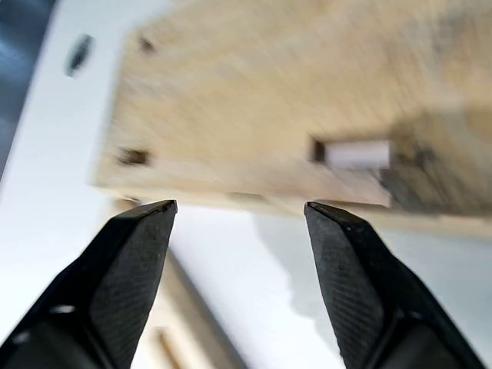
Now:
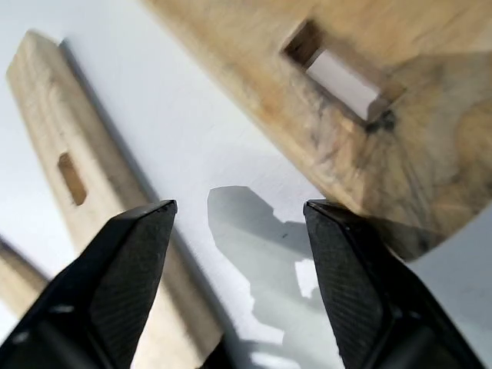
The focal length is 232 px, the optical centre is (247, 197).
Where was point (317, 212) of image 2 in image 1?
on the gripper
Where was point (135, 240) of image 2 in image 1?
on the gripper
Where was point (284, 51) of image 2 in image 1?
moved
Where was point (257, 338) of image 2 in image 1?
out of view
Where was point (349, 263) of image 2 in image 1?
on the gripper
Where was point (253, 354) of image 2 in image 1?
out of view
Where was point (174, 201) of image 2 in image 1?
on the gripper
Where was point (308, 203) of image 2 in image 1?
on the gripper
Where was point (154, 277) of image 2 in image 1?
on the gripper
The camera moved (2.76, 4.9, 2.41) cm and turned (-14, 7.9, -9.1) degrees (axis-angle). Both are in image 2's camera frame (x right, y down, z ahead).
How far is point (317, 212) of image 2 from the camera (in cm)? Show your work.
Same point in image 1: it moves with the camera, so can't triangulate
Depth by eye ≈ 7.6 cm
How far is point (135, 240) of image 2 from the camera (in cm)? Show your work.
Same point in image 1: it moves with the camera, so can't triangulate
Depth by eye ≈ 6.8 cm
